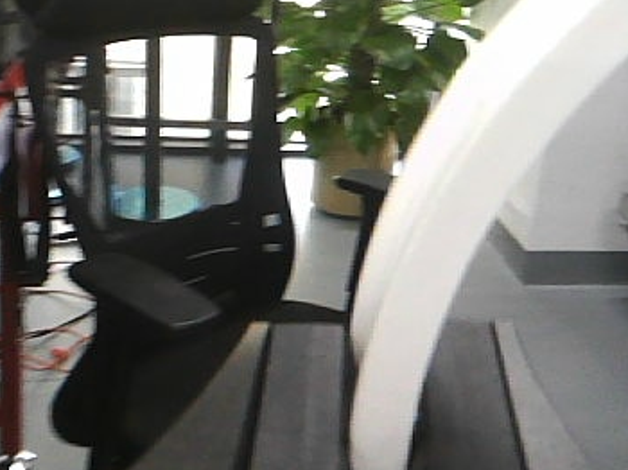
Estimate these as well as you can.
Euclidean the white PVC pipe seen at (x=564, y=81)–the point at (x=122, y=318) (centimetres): 117
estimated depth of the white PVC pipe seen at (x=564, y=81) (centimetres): 8
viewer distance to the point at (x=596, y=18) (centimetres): 8
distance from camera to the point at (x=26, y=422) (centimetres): 189
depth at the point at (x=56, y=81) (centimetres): 129
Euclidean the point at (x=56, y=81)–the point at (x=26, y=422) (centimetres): 87
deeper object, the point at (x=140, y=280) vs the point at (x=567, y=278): point at (x=567, y=278)
